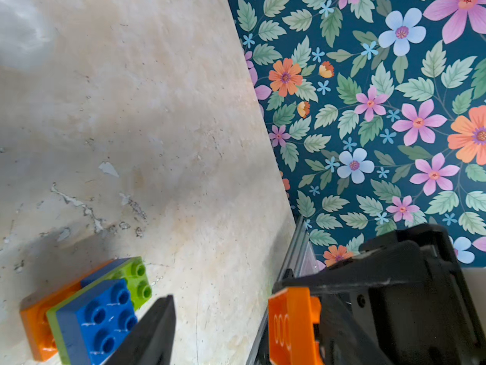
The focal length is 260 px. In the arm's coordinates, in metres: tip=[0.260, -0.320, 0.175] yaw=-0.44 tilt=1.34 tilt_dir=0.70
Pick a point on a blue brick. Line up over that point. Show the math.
Blue brick: at (98, 319)
Going straight down, the gripper lands at: (74, 325)
Gap right in the picture ≈ 0.009 m
Gap up in the picture ≈ 0.003 m
Picture right, in the arm's axes = (cos(yaw), sin(yaw)) = (cos(-0.44), sin(-0.44)) = (0.905, -0.426)
Picture up, in the arm's axes = (-sin(yaw), cos(yaw)) = (0.426, 0.905)
Move = gap right × picture right + gap up × picture up = 0.009 × (0.905, -0.426) + 0.003 × (0.426, 0.905) = (0.009, -0.001) m
New position = tip + move = (0.260, -0.320) + (0.009, -0.001) = (0.269, -0.321) m
Length of the move = √(0.009² + (-0.001)²) = 0.009 m
Lined up to begin with (within 0.02 m)? 0.009 < 0.02, so yes
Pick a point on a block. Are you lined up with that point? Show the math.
Block: at (293, 306)
Going straight down, the gripper lands at: (74, 325)
Gap right in the picture ≈ 0.021 m
Gap up in the picture ≈ 0.002 m
Picture right, in the arm's axes = (cos(yaw), sin(yaw)) = (cos(-0.44), sin(-0.44)) = (0.905, -0.426)
Picture up, in the arm's axes = (-sin(yaw), cos(yaw)) = (0.426, 0.905)
Move = gap right × picture right + gap up × picture up = 0.021 × (0.905, -0.426) + 0.002 × (0.426, 0.905) = (0.020, -0.007) m
New position = tip + move = (0.260, -0.320) + (0.020, -0.007) = (0.280, -0.327) m
Length of the move = √(0.020² + (-0.007)²) = 0.021 m
Lined up (within 0.02 m)? 0.021 ≥ 0.02, so no
